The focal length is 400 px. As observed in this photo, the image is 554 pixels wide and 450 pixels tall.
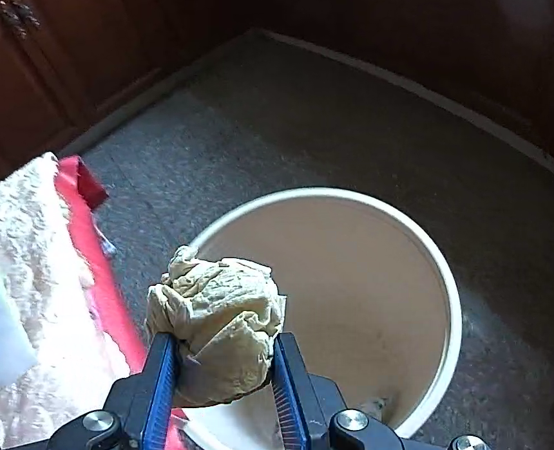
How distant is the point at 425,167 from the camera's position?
1000 mm

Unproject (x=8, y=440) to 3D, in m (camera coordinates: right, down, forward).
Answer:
(-0.172, 0.143, 0.189)

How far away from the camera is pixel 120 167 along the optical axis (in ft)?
4.232

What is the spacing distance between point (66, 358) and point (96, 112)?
1347mm

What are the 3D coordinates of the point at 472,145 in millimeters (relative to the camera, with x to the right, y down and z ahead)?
(553, -225, 1007)

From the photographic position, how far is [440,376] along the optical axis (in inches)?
11.10

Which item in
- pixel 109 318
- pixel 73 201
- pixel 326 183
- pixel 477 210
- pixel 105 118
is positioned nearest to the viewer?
pixel 109 318

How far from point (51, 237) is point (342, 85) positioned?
1.163 meters

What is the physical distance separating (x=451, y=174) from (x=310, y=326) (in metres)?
0.643

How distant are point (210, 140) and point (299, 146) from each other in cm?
30.4

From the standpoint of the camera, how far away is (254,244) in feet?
1.414

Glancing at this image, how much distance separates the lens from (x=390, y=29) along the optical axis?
3.453 feet

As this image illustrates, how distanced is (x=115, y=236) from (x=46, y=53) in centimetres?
69.4

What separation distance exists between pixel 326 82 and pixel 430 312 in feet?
3.666

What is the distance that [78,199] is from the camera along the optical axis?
1.395ft

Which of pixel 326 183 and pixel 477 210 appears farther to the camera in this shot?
pixel 326 183

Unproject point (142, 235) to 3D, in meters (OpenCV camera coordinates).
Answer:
(-0.371, 0.029, 1.062)

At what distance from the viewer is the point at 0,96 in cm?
105.5

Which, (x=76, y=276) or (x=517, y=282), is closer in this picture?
(x=76, y=276)

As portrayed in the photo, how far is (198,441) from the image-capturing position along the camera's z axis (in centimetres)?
26.7

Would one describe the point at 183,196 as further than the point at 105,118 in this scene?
No

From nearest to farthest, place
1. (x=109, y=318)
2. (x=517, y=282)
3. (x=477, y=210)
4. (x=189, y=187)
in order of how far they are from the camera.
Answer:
1. (x=109, y=318)
2. (x=517, y=282)
3. (x=477, y=210)
4. (x=189, y=187)

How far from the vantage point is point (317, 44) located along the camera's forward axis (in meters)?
1.372
